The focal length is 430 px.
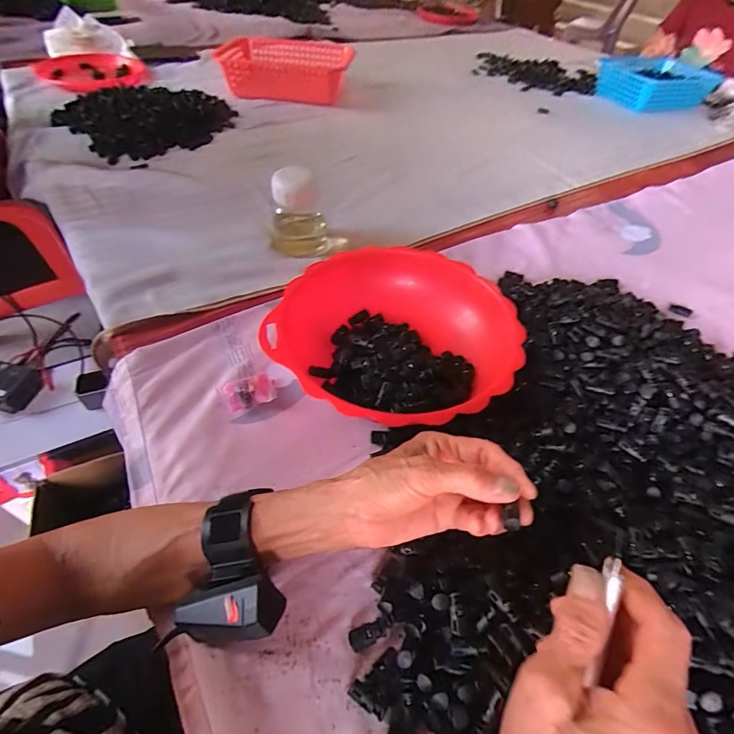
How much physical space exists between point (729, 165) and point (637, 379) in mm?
830

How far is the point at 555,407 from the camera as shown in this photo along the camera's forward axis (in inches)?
16.23

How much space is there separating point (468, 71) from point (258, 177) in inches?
34.64

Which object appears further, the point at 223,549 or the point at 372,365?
the point at 372,365

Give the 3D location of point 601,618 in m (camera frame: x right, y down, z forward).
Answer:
(0.113, 0.121, 0.206)

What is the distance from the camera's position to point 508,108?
111.5 centimetres

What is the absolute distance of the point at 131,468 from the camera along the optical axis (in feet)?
1.341

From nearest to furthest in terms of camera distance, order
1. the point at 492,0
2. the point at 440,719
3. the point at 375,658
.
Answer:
the point at 440,719 < the point at 375,658 < the point at 492,0

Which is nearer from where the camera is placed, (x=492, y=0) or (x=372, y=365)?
(x=372, y=365)

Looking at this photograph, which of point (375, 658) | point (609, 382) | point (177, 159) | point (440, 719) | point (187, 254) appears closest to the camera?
point (440, 719)

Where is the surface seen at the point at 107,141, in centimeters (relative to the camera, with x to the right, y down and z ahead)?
(-45.1, -39.2, 74.3)

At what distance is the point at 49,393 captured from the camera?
811mm

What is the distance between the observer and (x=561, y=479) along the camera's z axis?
34.9cm

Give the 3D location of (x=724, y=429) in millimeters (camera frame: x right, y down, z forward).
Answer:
(320, 56, 382)

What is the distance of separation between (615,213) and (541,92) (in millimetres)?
677

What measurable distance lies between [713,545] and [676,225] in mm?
598

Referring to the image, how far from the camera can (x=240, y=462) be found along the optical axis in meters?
0.400

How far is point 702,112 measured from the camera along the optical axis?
1.116 m

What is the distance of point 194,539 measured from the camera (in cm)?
30.8

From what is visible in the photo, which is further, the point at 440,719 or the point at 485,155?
the point at 485,155

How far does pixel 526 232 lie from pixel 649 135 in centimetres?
69.1

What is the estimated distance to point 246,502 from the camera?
1.031 feet

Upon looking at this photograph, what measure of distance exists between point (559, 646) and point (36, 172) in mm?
955
